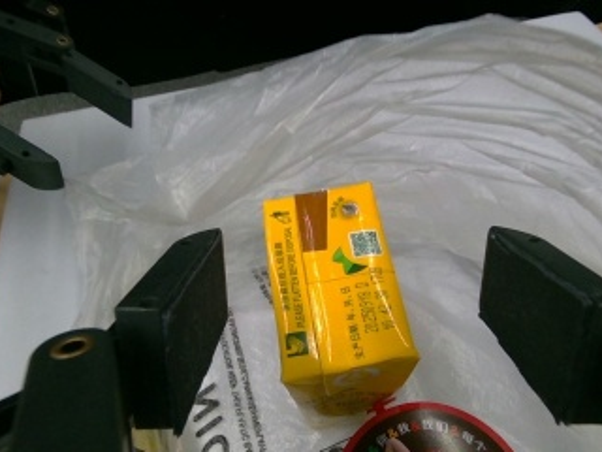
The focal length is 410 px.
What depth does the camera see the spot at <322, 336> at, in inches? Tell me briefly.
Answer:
Looks like 4.5 inches.
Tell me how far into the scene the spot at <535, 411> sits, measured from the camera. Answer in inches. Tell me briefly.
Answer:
Close to 7.6 inches.
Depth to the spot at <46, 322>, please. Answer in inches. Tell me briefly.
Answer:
About 9.6 inches.
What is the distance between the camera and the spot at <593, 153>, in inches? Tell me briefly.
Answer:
10.9 inches or so.
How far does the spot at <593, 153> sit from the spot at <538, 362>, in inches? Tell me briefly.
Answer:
approx 10.5 inches
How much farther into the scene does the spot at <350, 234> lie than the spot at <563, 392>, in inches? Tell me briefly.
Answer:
Close to 2.4 inches.
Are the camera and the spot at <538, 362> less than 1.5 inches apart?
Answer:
No
